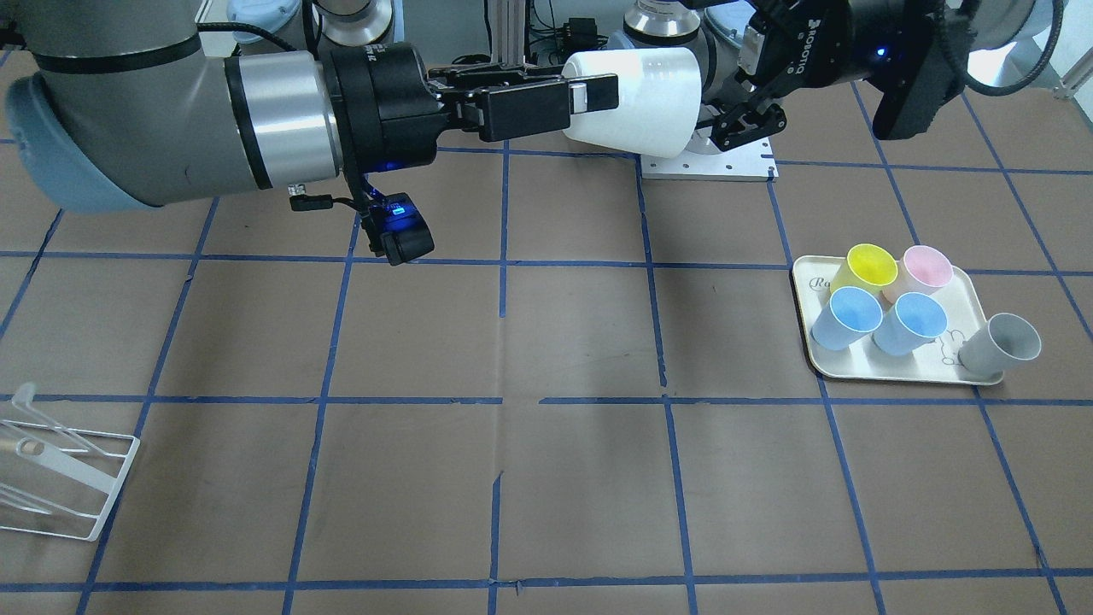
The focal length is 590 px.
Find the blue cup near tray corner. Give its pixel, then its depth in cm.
(850, 313), 90.6 cm
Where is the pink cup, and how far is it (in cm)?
(923, 269), 94.3 cm
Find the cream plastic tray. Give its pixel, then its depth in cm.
(940, 361), 91.1 cm
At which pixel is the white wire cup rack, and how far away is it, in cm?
(57, 482), 75.9 cm
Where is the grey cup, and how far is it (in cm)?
(1006, 339), 88.3 cm
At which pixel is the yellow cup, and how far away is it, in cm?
(866, 265), 94.2 cm
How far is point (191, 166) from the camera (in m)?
0.32
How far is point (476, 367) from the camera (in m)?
0.87
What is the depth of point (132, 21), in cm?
28.1
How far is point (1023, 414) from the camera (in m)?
0.88
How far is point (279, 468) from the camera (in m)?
0.80
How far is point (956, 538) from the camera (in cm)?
78.3
